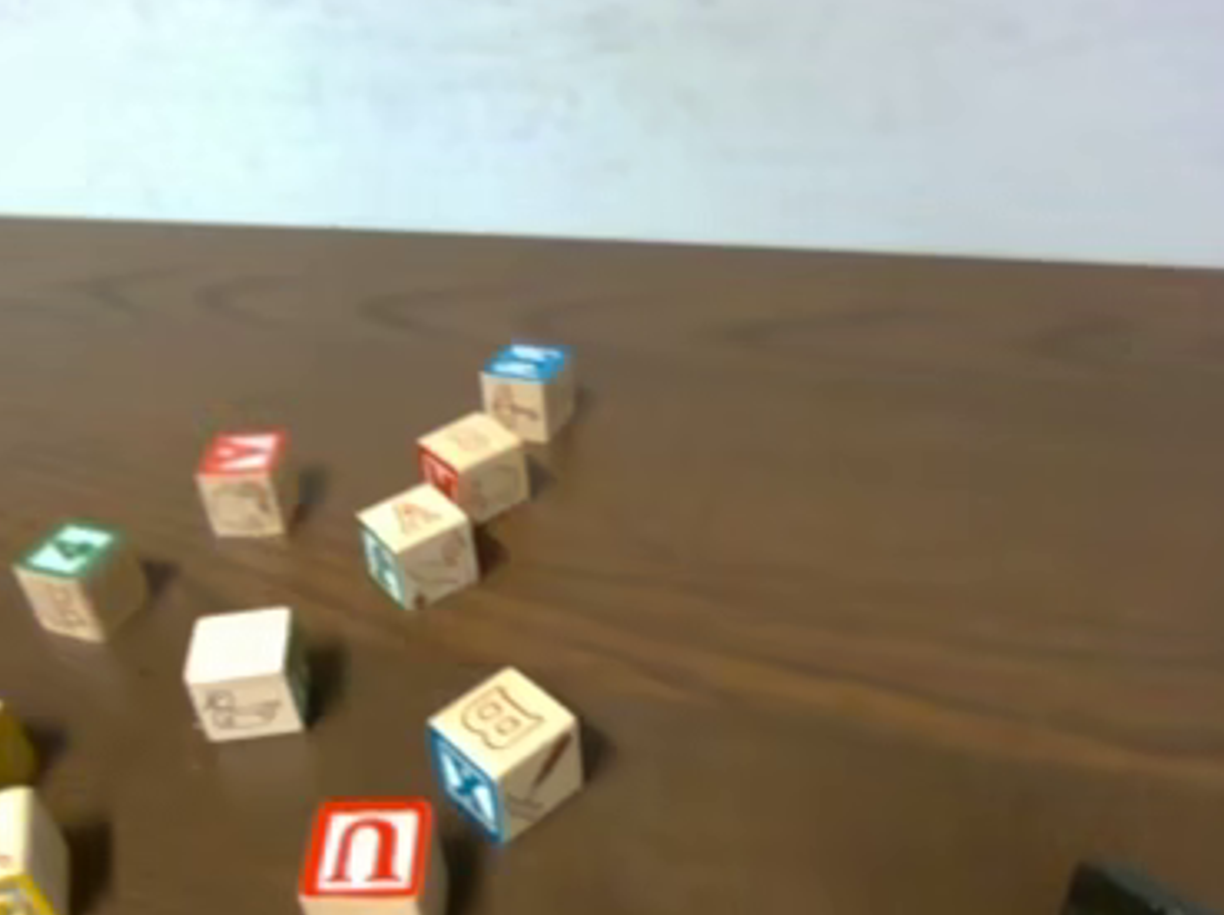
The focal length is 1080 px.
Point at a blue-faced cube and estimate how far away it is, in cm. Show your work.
Position in the image: (529, 386)
Opposite edges: (482, 394), (575, 394)
Span in the image = 575 - 482 = 93 px
Actual span ≈ 3.9 cm
Depth = focal length · actual span / span in the image = 1080 · 3.9 / 93 = 45.3 cm
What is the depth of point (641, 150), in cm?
57.3
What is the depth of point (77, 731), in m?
0.352
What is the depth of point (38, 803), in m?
0.297
